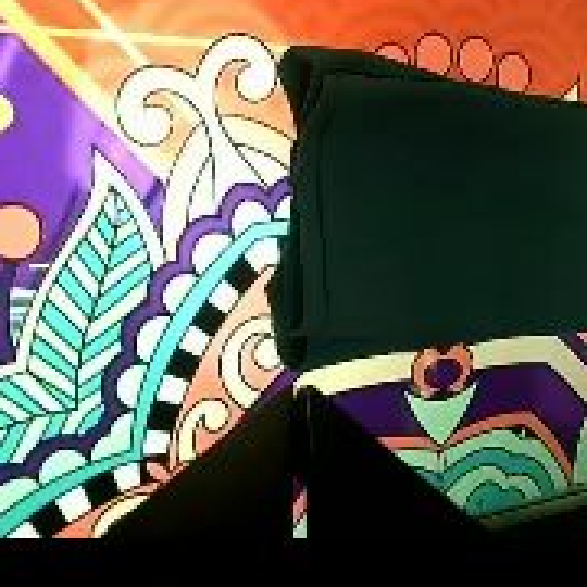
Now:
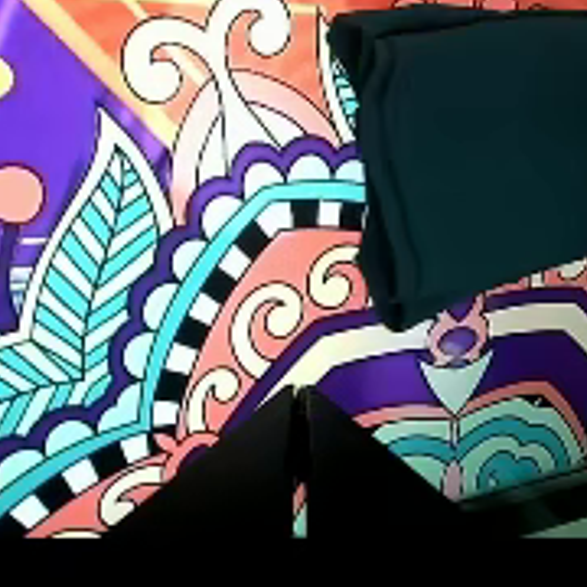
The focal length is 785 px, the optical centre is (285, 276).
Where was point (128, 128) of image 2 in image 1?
[122, 169]
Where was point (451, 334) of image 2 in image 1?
[435, 366]
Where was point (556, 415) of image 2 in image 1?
[540, 446]
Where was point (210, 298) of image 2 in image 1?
[200, 330]
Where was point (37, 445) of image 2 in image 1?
[32, 473]
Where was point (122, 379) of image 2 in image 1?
[115, 409]
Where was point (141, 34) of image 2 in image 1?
[135, 81]
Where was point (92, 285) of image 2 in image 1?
[86, 318]
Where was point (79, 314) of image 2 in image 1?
[75, 347]
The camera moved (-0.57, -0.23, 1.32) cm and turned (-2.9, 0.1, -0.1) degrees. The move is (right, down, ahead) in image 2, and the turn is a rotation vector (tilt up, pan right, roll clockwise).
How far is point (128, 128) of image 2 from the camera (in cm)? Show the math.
In image 1: (122, 169)
Lens distortion: small
Corrected for the turn = (122, 169) rotated by (2.9, -0.1, 0.1) degrees = (119, 128)
Parallax in x = 119 - 128 = -9 px, too small to triangulate
Estimated depth ≈ 27.7 cm
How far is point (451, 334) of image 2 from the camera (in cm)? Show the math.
In image 1: (435, 366)
Lens distortion: small
Corrected for the turn = (435, 366) rotated by (2.9, -0.1, 0.1) degrees = (433, 326)
Parallax in x = 433 - 451 = -18 px
Pixels from centre = 433 - 285 = 148 px
Depth = (focal length · move right - pixels from centre · move ahead) / parallax = (785 · (-0.57) - 148 · 1.32) / (-18) = (-447.45 - 195.36) / (-18) = -642.81 / (-18) = 35.7 cm
